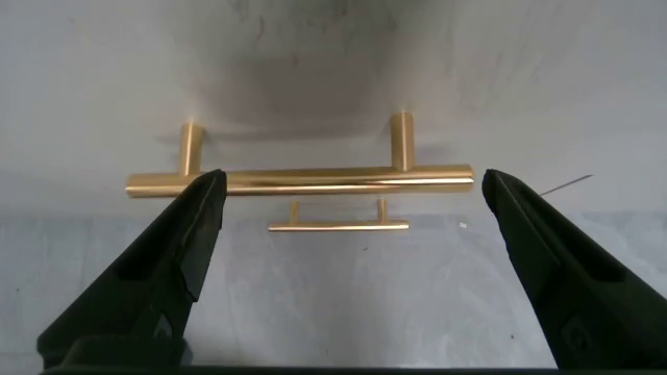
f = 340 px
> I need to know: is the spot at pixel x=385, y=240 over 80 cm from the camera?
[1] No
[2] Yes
[1]
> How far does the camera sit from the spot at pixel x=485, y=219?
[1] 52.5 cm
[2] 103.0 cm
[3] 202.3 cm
[1]
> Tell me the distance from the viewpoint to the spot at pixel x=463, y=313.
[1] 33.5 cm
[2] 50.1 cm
[2]
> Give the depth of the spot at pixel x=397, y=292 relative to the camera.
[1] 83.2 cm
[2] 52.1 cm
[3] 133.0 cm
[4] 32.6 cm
[2]
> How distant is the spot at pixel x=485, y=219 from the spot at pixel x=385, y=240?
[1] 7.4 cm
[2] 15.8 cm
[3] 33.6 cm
[2]
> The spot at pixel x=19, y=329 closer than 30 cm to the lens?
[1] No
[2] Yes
[1]
